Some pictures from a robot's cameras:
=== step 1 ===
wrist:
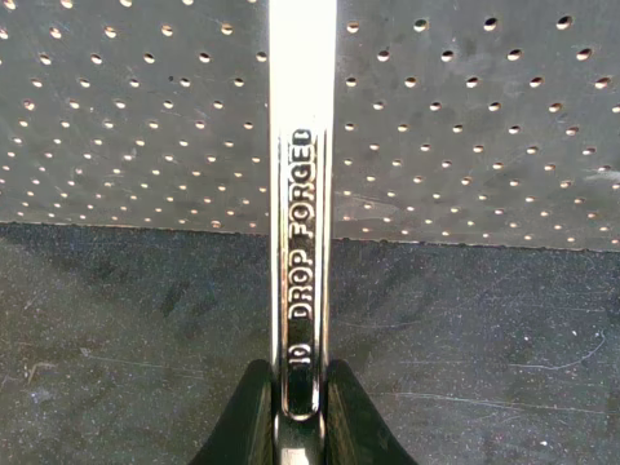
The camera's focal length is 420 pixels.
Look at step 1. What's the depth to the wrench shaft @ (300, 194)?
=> Around 7.5 centimeters.
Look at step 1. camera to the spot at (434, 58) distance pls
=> Around 17.7 centimeters.
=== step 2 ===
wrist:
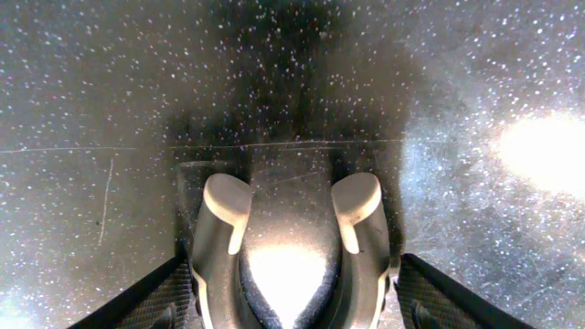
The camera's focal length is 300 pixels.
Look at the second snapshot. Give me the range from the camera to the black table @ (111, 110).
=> Around 7.3 centimeters.
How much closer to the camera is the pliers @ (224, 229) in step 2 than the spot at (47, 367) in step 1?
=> 18.8 centimeters.
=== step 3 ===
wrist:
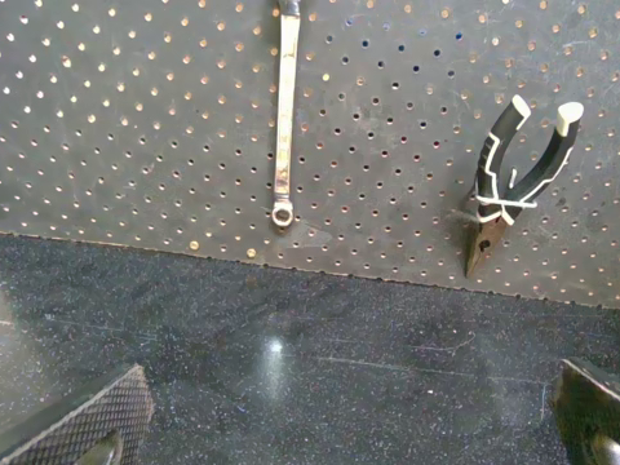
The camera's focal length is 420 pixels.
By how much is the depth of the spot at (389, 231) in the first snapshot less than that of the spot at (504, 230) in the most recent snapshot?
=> 4.3 centimeters.
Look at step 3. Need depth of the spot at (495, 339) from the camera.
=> Around 32.2 centimeters.
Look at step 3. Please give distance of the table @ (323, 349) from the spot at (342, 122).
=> Around 17.2 centimeters.
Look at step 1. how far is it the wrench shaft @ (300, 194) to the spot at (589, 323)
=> Around 25.9 centimeters.
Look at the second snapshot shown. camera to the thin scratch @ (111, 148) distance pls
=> Around 7.7 centimeters.
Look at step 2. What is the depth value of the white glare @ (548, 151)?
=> Around 8.5 centimeters.
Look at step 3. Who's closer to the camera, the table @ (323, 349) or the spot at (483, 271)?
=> The table @ (323, 349).
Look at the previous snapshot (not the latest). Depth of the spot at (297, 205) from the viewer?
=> Around 8.6 centimeters.
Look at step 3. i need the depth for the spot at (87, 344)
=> Around 29.9 centimeters.
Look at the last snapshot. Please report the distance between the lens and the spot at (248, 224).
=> Around 37.2 centimeters.
